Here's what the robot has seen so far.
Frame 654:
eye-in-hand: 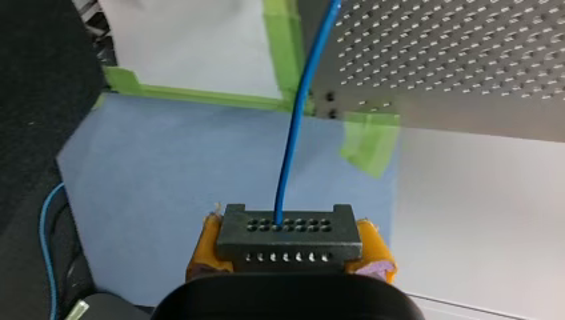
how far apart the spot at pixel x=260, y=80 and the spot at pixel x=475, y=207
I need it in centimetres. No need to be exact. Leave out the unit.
46
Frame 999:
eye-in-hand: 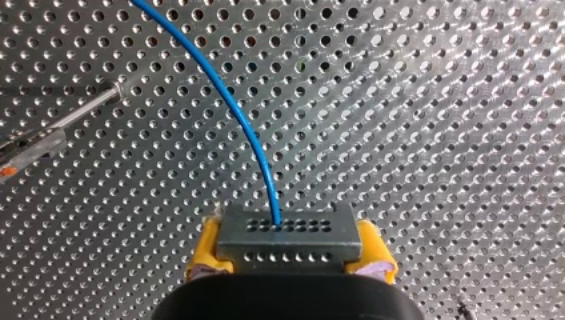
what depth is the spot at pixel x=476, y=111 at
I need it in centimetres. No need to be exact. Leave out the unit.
33
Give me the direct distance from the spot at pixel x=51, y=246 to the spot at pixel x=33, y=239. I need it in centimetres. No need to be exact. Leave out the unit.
2
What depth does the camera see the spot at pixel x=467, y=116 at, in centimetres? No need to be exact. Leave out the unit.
34
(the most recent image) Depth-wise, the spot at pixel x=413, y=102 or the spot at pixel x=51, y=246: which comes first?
spot at pixel x=413, y=102
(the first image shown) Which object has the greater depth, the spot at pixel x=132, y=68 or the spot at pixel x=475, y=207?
spot at pixel x=475, y=207
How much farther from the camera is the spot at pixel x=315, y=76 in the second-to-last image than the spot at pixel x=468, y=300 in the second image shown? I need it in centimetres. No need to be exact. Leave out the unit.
8
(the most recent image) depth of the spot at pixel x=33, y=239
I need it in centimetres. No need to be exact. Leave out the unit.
43
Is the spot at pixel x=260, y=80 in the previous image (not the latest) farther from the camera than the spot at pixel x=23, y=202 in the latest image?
Yes.
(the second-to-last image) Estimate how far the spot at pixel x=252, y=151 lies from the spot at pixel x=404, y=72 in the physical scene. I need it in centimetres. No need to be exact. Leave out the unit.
34
